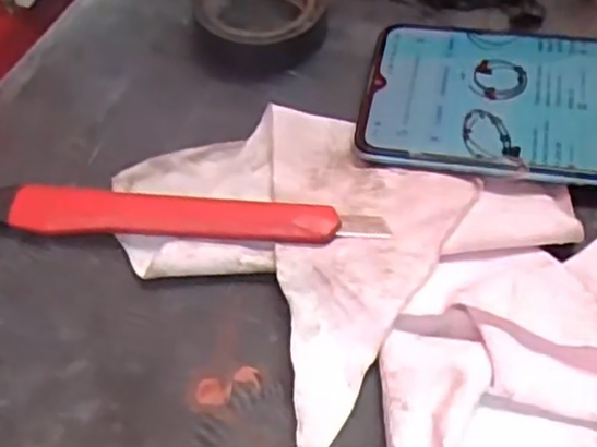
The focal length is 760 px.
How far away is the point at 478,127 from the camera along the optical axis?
27.8 cm

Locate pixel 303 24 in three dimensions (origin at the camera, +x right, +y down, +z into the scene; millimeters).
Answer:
(2, -80, 307)

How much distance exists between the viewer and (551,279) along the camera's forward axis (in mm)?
240

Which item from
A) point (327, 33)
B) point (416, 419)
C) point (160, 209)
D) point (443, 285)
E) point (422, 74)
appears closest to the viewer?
point (416, 419)

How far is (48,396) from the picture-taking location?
0.24 meters

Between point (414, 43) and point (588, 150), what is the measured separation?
8.3cm

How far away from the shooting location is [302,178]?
27.6cm

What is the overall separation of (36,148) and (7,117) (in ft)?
0.07

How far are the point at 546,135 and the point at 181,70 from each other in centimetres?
14.7

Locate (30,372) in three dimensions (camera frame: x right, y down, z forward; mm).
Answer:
(-86, 48, 241)

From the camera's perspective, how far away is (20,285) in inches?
10.24

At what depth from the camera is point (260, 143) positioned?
0.29 m

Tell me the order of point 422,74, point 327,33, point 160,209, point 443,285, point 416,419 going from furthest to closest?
point 327,33 > point 422,74 > point 160,209 > point 443,285 > point 416,419

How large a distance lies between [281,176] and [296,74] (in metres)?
0.06

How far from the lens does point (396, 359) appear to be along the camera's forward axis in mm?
229

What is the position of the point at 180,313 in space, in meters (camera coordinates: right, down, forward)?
(-0.039, 0.030, 0.251)

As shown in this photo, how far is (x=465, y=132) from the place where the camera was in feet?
0.91

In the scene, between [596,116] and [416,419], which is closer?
[416,419]

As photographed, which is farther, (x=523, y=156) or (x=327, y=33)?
(x=327, y=33)

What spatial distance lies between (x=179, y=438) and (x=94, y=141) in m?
0.12

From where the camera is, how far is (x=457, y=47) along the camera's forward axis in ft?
1.00

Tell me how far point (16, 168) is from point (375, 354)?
5.98 inches

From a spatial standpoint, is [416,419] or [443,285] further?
[443,285]
